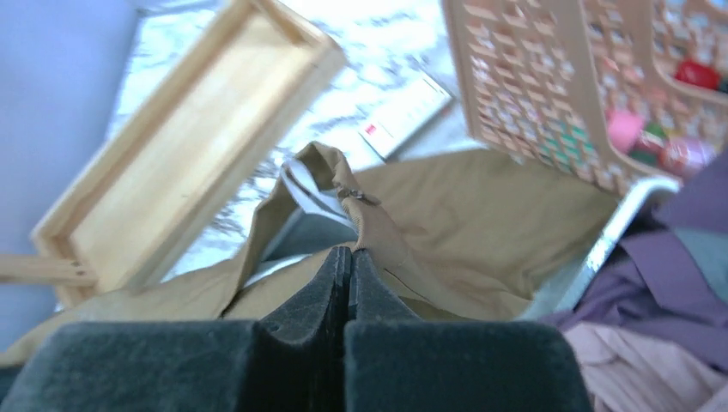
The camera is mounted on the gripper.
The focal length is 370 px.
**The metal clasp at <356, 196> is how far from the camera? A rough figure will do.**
Approximately 17 cm.

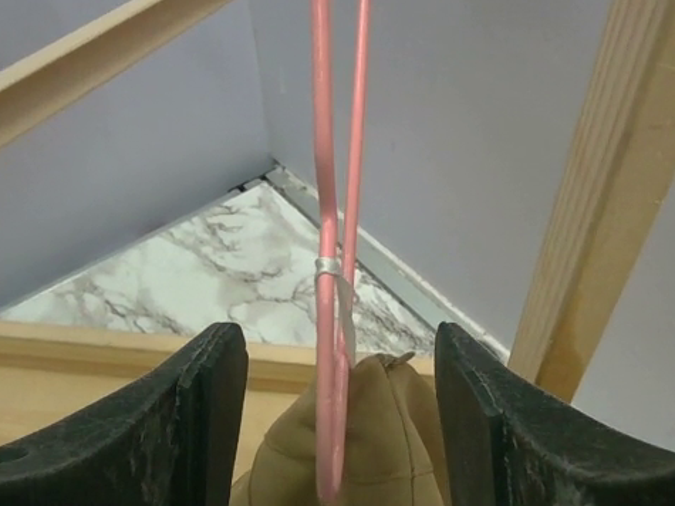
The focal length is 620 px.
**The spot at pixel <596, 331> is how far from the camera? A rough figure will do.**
Approximately 20 cm.

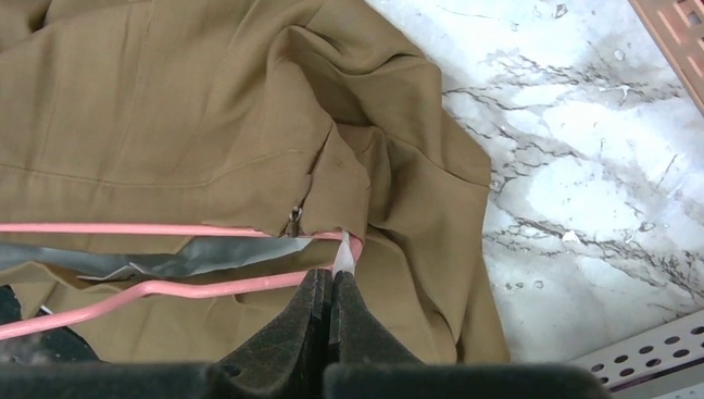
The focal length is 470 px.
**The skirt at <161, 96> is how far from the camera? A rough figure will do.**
Approximately 28 cm.

